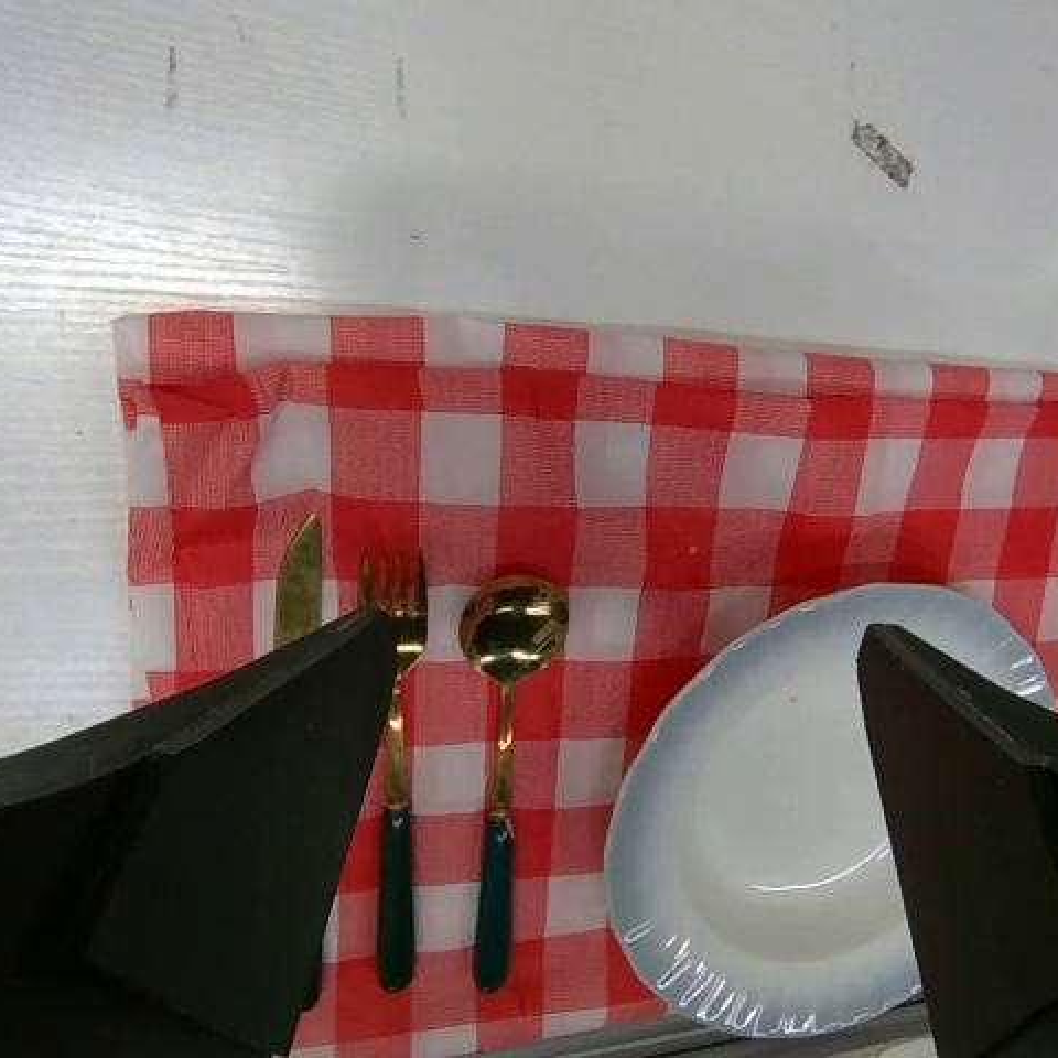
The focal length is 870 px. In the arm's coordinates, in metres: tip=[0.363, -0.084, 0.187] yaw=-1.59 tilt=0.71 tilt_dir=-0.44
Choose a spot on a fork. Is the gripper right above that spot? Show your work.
Fork: pixel (400, 596)
Spot straight below the gripper: (484, 477)
Gap right in the picture ≈ -0.030 m
Gap up in the picture ≈ -0.041 m
Picture right, in the arm's axes = (cos(yaw), sin(yaw)) = (cos(-1.59), sin(-1.59)) = (-0.019, -1.000)
Picture up, in the arm's axes = (-sin(yaw), cos(yaw)) = (1.000, -0.019)
Move = gap right · picture right + gap up · picture up = -0.030 · (-0.019, -1.000) + (-0.041) · (1.000, -0.019) = (-0.040, 0.031) m
Target = tip + move = (0.363, -0.084) + (-0.040, 0.031) = (0.323, -0.053) m
Length of the move = √((-0.040)² + 0.031²) = 0.051 m
Lined up (within 0.02 m)? 0.051 ≥ 0.02, so no
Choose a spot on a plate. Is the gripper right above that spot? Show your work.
Plate: pixel (757, 913)
Spot straight below the gripper: (484, 477)
Gap right in the picture ≈ 0.110 m
Gap up in the picture ≈ -0.198 m
Picture right, in the arm's axes = (cos(yaw), sin(yaw)) = (cos(-1.59), sin(-1.59)) = (-0.019, -1.000)
Picture up, in the arm's axes = (-sin(yaw), cos(yaw)) = (1.000, -0.019)
Move = gap right · picture right + gap up · picture up = 0.110 · (-0.019, -1.000) + (-0.198) · (1.000, -0.019) = (-0.200, -0.106) m
Target = tip + move = (0.363, -0.084) + (-0.200, -0.106) = (0.163, -0.190) m
Length of the move = √((-0.200)² + (-0.106)²) = 0.226 m
Lined up (within 0.02 m)? 0.226 ≥ 0.02, so no
